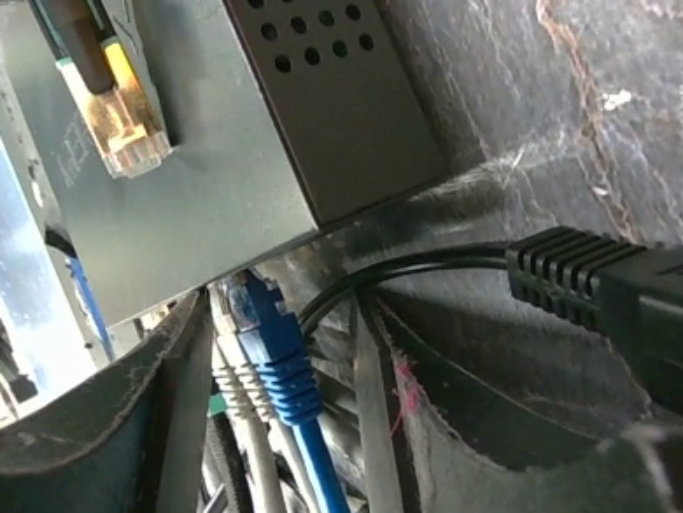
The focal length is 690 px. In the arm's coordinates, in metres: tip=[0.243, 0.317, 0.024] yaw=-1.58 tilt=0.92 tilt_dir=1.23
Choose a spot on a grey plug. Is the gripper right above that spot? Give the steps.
Grey plug: pixel (230, 391)
Where the gripper would land: (282, 311)
Error right in the picture ≈ -0.010 m
Error up in the picture ≈ -0.028 m
Picture right, in the arm's axes = (cos(yaw), sin(yaw)) = (cos(-1.58), sin(-1.58)) = (-0.009, -1.000)
Picture up, in the arm's axes = (-sin(yaw), cos(yaw)) = (1.000, -0.009)
Move = error right × picture right + error up × picture up = -0.010 × (-0.009, -1.000) + (-0.028) × (1.000, -0.009) = (-0.028, 0.010) m
New position = tip + move = (0.243, 0.317) + (-0.028, 0.010) = (0.215, 0.327) m
Length of the move = √((-0.028)² + 0.010²) = 0.030 m
Lined up (within 0.02 m)? 0.030 ≥ 0.02, so no
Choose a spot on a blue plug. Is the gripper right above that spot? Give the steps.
Blue plug: pixel (268, 358)
Where the gripper would land: (282, 311)
Error right in the picture ≈ 0.006 m, after correcting for the viewing angle (in raw pixels, the point is left of the landing spot)
Error up in the picture ≈ -0.005 m
Picture right, in the arm's axes = (cos(yaw), sin(yaw)) = (cos(-1.58), sin(-1.58)) = (-0.009, -1.000)
Picture up, in the arm's axes = (-sin(yaw), cos(yaw)) = (1.000, -0.009)
Move = error right × picture right + error up × picture up = 0.006 × (-0.009, -1.000) + (-0.005) × (1.000, -0.009) = (-0.005, -0.006) m
New position = tip + move = (0.243, 0.317) + (-0.005, -0.006) = (0.238, 0.311) m
Length of the move = √((-0.005)² + (-0.006)²) = 0.008 m
Lined up (within 0.02 m)? 0.008 < 0.02, so yes
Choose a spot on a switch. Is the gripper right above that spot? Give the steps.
Switch: pixel (225, 37)
Where the gripper would land: (282, 311)
Error right in the picture ≈ 0.007 m, after correcting for the viewing angle (in raw pixels, the point is left of the landing spot)
Error up in the picture ≈ 0.067 m
Picture right, in the arm's axes = (cos(yaw), sin(yaw)) = (cos(-1.58), sin(-1.58)) = (-0.009, -1.000)
Picture up, in the arm's axes = (-sin(yaw), cos(yaw)) = (1.000, -0.009)
Move = error right × picture right + error up × picture up = 0.007 × (-0.009, -1.000) + 0.067 × (1.000, -0.009) = (0.067, -0.008) m
New position = tip + move = (0.243, 0.317) + (0.067, -0.008) = (0.310, 0.309) m
Length of the move = √(0.067² + (-0.008)²) = 0.067 m
Lined up (within 0.02 m)? 0.067 ≥ 0.02, so no
